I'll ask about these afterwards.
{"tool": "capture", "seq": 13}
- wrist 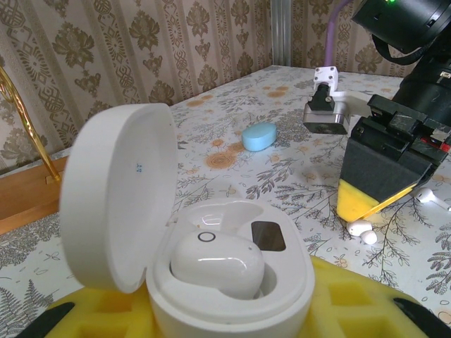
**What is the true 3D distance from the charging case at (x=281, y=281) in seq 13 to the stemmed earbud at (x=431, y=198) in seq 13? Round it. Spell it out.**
Twelve inches

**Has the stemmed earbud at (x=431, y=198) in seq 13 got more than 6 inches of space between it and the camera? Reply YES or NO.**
YES

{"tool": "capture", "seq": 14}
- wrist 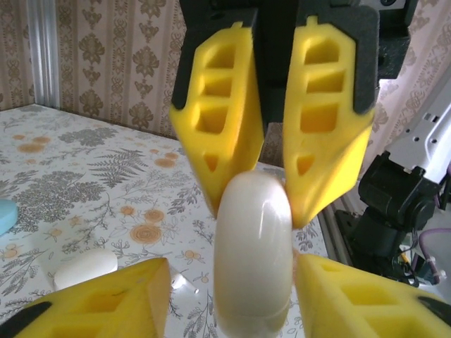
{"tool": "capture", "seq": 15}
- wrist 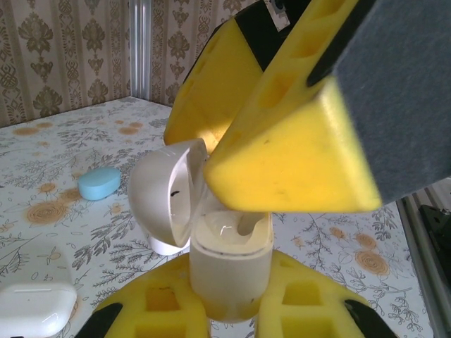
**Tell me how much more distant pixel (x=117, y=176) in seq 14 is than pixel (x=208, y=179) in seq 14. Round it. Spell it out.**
Fifteen inches

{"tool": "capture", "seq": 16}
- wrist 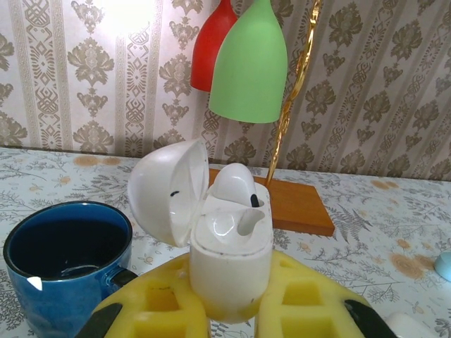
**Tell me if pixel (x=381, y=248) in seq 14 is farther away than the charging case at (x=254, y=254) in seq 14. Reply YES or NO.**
YES

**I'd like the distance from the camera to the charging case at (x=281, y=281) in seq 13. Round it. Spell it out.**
Two inches

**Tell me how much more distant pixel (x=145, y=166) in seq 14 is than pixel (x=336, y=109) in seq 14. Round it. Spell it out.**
Seventeen inches

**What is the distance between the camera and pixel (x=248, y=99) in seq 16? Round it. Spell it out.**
Eleven inches

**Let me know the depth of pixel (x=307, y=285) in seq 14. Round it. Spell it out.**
Three inches

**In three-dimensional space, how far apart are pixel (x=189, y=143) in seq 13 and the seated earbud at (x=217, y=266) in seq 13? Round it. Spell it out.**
Sixteen inches

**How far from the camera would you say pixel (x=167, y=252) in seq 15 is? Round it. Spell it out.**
Twelve inches

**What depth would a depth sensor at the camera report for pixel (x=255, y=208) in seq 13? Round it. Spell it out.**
Four inches

